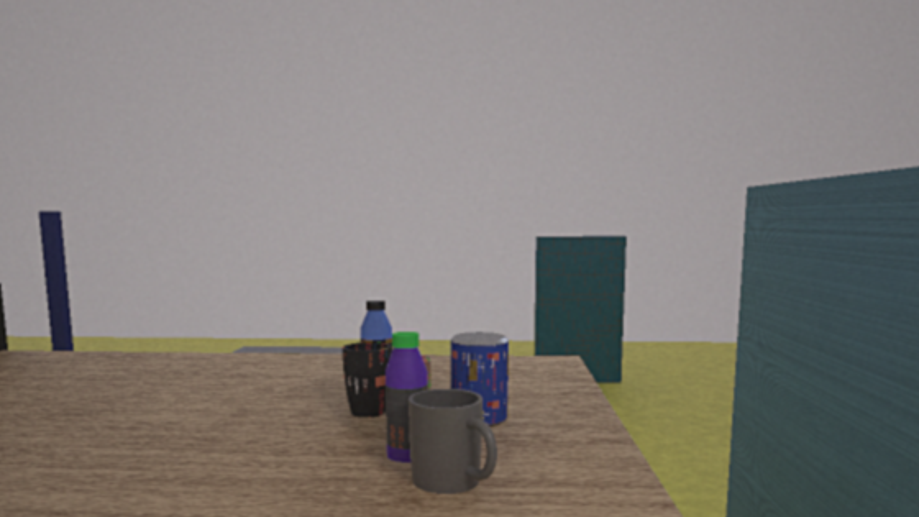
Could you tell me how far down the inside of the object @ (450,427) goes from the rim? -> roughly 0.076m
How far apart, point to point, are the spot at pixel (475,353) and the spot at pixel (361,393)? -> roughly 0.161m
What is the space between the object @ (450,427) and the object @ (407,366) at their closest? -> roughly 0.022m
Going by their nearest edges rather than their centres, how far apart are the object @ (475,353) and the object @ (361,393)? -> roughly 0.082m
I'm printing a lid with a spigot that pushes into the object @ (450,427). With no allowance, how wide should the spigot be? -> roughly 0.066m
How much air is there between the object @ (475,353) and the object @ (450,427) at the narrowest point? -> roughly 0.130m
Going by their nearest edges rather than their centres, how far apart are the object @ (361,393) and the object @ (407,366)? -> roughly 0.114m
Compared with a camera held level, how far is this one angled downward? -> roughly 4 deg
